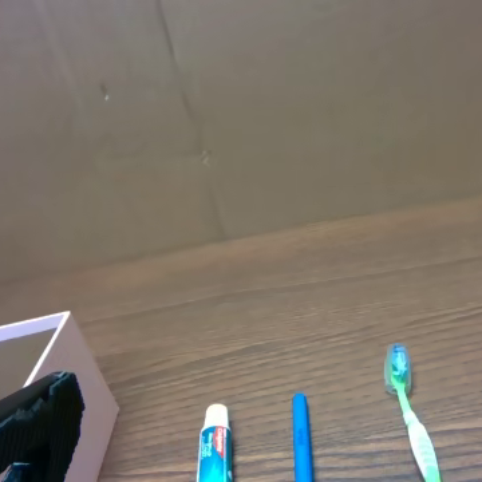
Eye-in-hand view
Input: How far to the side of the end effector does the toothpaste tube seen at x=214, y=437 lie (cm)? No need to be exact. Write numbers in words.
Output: five centimetres left
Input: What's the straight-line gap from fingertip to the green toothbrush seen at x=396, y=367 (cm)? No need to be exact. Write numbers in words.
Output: twenty-five centimetres
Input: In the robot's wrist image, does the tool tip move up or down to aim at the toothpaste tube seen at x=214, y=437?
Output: down
